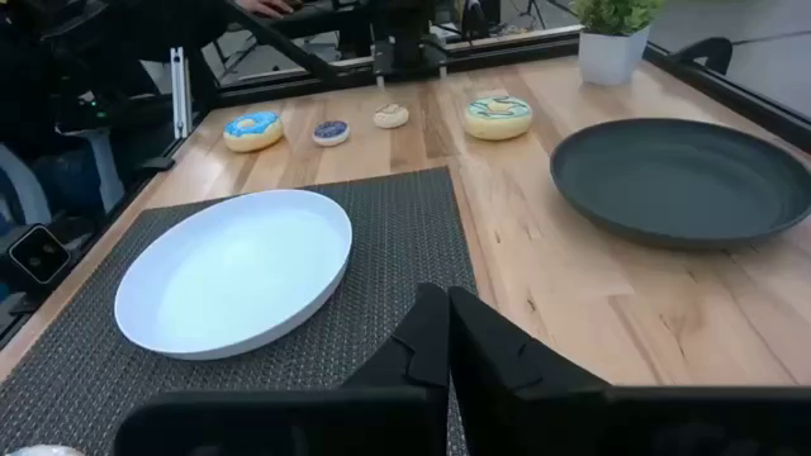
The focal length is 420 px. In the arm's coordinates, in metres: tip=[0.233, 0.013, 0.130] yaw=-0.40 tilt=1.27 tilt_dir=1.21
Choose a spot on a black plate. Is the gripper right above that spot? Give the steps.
Black plate: pixel (679, 183)
Spot straight below the gripper: below the picture
Offset right in the picture ≈ 0.220 m
Offset up in the picture ≈ 0.245 m
Picture right, in the arm's axes = (cos(yaw), sin(yaw)) = (cos(-0.40), sin(-0.40)) = (0.921, -0.389)
Picture up, in the arm's axes = (-sin(yaw), cos(yaw)) = (0.389, 0.921)
Move = offset right * picture right + offset up * picture up = 0.220 * (0.921, -0.389) + 0.245 * (0.389, 0.921) = (0.298, 0.140) m
New position = tip + move = (0.233, 0.013) + (0.298, 0.140) = (0.531, 0.153) m
Length of the move = sqrt(0.298^2 + 0.140^2) = 0.329 m
Lined up (within 0.02 m)? 0.329 >= 0.02, so no
